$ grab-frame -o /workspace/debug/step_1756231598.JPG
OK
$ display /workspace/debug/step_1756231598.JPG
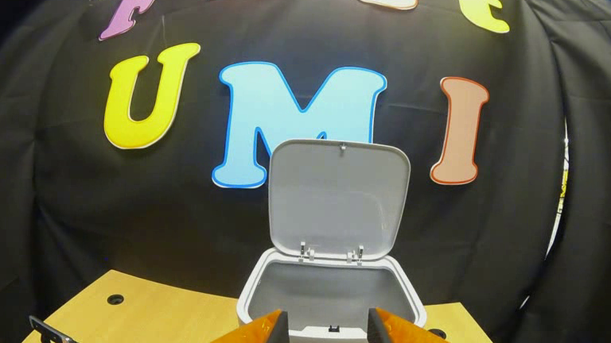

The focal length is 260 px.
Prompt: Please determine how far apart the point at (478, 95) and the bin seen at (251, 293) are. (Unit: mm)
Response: 668

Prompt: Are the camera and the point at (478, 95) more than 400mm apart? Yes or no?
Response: yes

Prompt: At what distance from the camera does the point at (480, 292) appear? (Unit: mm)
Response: 544

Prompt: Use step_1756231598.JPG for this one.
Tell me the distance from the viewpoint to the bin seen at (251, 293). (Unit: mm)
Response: 252

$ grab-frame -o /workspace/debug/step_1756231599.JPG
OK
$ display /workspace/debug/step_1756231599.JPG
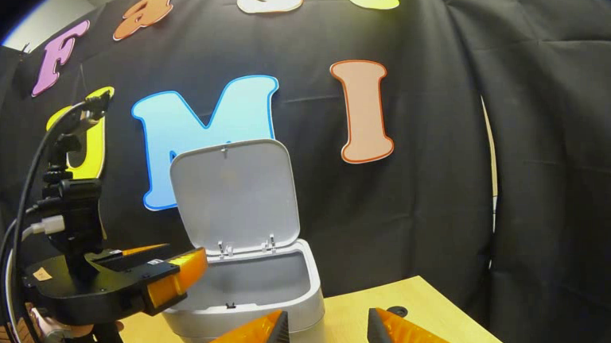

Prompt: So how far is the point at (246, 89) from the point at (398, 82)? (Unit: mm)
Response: 395

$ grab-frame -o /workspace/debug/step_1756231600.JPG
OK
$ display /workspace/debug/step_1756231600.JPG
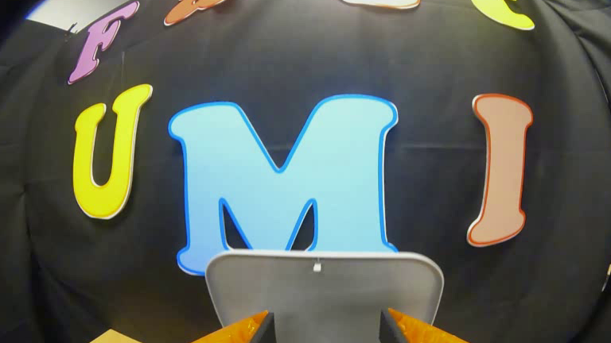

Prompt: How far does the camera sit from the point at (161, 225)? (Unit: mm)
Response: 378

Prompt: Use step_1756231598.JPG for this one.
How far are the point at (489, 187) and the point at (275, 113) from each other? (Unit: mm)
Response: 562

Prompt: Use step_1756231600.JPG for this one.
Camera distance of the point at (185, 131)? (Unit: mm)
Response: 363

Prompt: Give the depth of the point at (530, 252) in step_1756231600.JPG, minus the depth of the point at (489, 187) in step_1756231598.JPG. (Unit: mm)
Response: -204

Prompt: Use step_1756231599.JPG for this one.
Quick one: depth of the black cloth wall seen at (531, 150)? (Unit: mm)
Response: 451

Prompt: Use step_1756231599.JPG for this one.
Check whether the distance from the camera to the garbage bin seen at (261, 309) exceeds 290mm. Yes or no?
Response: no

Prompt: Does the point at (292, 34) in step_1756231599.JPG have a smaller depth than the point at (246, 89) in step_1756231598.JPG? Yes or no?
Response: no

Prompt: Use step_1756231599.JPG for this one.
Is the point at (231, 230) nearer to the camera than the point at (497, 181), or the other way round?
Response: point at (231, 230)

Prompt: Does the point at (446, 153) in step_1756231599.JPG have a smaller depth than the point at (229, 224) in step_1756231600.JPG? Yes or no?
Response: no

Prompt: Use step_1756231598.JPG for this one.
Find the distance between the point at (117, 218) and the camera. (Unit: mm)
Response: 558

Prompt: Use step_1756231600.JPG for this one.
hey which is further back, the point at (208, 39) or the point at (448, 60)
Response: point at (208, 39)

